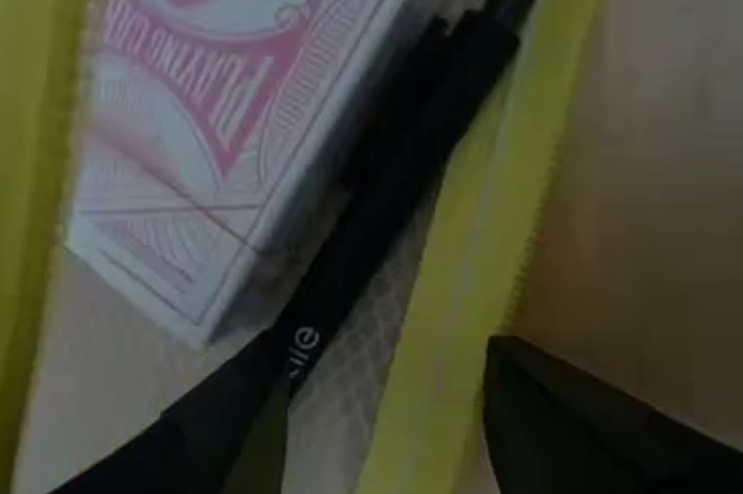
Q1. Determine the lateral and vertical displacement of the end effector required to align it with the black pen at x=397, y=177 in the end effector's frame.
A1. 0.4 cm right, then 2.8 cm up

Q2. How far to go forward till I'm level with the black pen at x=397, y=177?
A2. 1.0 cm

